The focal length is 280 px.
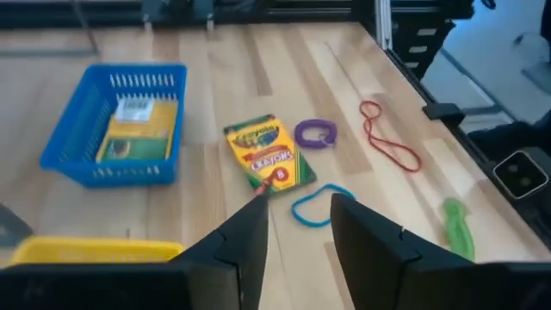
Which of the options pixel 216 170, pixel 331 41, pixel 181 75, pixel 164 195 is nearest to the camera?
pixel 164 195

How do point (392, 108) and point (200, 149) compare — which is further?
point (392, 108)

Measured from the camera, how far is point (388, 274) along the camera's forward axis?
0.063 meters

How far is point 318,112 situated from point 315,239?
0.619ft

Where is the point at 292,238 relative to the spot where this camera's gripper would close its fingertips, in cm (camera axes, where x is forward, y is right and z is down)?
(16.5, 0.5, 6.0)

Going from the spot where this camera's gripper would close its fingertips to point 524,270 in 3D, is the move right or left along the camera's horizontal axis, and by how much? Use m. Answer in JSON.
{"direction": "right", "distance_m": 0.021}

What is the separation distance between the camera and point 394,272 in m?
0.061

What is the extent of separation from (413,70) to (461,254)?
1.828ft

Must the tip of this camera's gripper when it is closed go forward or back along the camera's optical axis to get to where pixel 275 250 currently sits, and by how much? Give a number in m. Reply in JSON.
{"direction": "forward", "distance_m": 0.156}

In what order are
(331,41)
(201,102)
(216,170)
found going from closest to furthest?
(216,170), (201,102), (331,41)

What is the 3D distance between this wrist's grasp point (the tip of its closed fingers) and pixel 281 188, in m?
0.188

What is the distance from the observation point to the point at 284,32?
52.9cm

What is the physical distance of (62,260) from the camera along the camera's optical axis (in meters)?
0.205

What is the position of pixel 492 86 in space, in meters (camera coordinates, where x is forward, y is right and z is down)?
(1.988, 1.549, -0.513)

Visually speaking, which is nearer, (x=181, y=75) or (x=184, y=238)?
(x=184, y=238)

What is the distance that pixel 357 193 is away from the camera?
31.4 cm

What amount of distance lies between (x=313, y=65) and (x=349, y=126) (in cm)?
14.6

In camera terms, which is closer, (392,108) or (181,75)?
(181,75)

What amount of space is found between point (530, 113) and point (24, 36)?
98.76 inches

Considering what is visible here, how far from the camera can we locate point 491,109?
6.017ft

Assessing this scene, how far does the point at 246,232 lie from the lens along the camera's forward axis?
0.235ft

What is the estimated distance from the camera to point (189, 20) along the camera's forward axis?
1.633ft

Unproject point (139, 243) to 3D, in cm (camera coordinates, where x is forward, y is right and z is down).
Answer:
(20.1, -9.9, 6.2)

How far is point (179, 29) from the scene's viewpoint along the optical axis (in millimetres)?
503

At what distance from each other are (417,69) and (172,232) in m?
0.695

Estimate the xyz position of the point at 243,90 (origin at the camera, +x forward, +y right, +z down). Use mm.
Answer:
(409, -50, -98)

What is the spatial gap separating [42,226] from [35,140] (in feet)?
0.400
